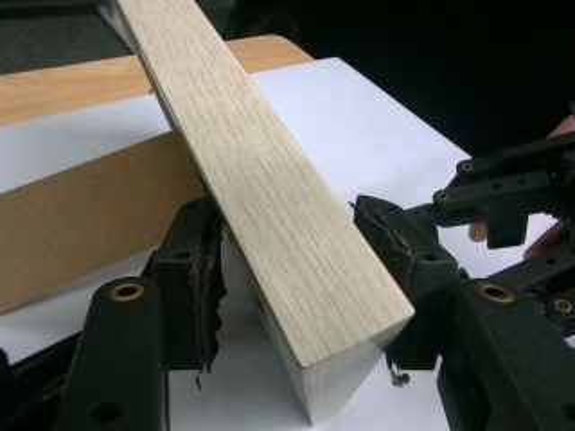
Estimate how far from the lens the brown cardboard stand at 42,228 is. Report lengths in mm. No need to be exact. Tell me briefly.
Roughly 174 mm from the viewpoint.
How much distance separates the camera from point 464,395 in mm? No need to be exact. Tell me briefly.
70 mm.
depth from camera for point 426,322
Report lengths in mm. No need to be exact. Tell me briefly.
Around 81 mm.
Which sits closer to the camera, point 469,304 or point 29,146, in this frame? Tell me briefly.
Point 469,304, by the look of it.
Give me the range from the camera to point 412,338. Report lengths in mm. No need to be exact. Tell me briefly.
Roughly 83 mm.
